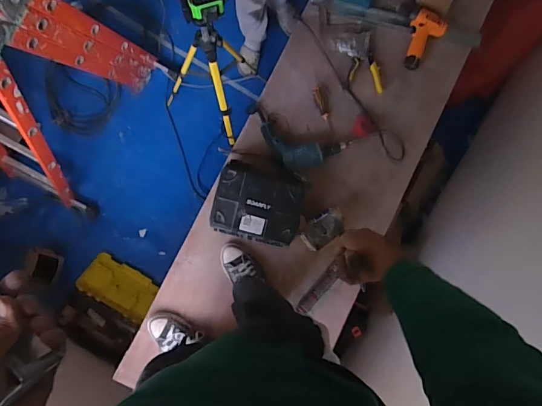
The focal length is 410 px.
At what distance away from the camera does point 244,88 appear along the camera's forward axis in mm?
2040

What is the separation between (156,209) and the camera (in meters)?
2.06

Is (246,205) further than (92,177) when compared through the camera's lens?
No

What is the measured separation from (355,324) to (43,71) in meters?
1.81

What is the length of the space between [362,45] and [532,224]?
86.0 cm

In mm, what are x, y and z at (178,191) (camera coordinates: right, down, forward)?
(-458, -59, 2052)

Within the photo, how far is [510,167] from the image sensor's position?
5.625 feet

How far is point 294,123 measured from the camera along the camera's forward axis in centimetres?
142.2

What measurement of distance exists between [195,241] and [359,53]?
85.0 centimetres

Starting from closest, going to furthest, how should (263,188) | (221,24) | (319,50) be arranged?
(263,188) < (319,50) < (221,24)

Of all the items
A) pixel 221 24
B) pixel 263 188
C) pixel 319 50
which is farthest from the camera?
pixel 221 24

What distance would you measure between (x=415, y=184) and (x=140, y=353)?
1.46m

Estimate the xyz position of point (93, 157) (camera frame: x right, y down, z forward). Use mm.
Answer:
(-868, -220, 2021)

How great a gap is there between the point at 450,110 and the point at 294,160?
1.21 metres

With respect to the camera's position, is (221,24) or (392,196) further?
(221,24)

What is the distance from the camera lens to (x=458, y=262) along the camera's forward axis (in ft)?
5.39

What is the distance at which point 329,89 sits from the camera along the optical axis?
4.638 feet

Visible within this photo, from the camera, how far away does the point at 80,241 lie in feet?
6.41

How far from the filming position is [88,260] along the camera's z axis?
1948mm

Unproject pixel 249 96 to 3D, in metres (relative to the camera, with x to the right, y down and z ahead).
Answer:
(-0.107, -0.531, 2.056)

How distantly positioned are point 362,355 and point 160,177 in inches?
49.70

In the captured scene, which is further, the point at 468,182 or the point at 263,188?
the point at 468,182

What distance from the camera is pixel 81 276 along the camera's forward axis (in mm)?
1907
